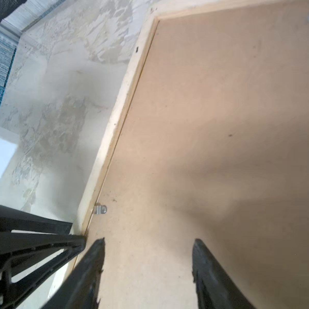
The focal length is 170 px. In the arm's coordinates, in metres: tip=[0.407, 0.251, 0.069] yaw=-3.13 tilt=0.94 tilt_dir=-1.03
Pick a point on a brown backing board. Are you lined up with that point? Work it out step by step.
Brown backing board: pixel (251, 134)
Going straight down, the gripper lands at: (182, 239)
Error right in the image ≈ 0.057 m
Error up in the image ≈ 0.067 m
Image right, in the arm's axes = (cos(yaw), sin(yaw)) = (cos(-3.13), sin(-3.13)) = (-1.000, -0.012)
Image up, in the arm's axes = (-sin(yaw), cos(yaw)) = (0.012, -1.000)
Move = error right × image right + error up × image up = 0.057 × (-1.000, -0.012) + 0.067 × (0.012, -1.000) = (-0.056, -0.068) m
Goal = tip + move = (0.407, 0.251) + (-0.056, -0.068) = (0.351, 0.183) m
Distance to move = √((-0.056)² + (-0.068)²) = 0.088 m
Lined up (within 0.02 m)? 0.088 ≥ 0.02, so no
